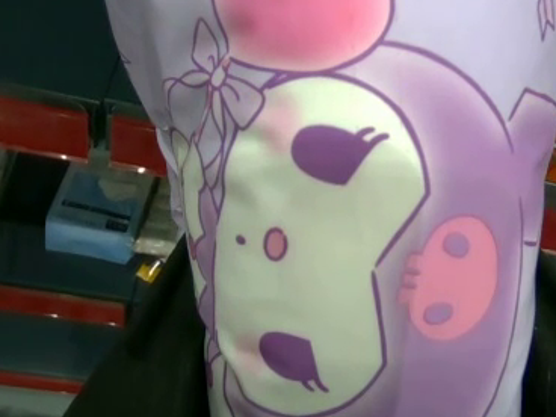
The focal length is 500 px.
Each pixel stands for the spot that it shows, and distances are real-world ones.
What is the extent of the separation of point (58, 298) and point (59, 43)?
439 millimetres

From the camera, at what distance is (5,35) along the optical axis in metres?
0.362

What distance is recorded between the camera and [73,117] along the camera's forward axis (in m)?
0.348

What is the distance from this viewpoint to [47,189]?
2.493ft

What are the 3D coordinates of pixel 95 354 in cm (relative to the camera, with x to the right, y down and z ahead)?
(-37.7, 30.5, 103.8)

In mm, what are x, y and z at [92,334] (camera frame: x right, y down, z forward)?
(-388, 268, 1054)

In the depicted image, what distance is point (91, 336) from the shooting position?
1.053m

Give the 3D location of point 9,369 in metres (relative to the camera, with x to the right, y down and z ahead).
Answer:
(-0.538, 0.325, 1.012)

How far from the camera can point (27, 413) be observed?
1047 mm

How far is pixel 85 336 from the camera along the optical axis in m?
1.051

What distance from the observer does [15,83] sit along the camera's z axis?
345mm

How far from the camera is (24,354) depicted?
3.363 feet

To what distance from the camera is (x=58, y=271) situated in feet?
2.338

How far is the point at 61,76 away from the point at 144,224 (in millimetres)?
394
